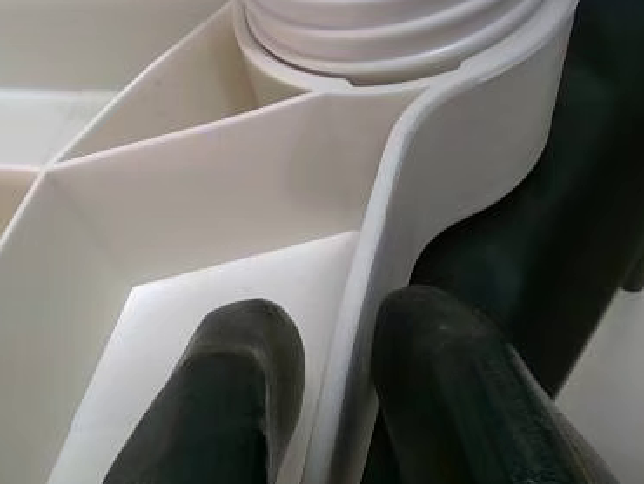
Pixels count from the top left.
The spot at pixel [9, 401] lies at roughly 123 mm from the camera.
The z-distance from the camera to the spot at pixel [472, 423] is 66 mm.
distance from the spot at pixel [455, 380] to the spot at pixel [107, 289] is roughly 92 mm
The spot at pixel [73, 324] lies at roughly 137 mm from the camera.
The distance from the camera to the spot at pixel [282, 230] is 142 mm.
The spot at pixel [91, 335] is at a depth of 140 mm.
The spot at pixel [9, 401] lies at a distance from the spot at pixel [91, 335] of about 22 mm.
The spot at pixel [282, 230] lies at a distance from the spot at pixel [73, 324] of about 45 mm.
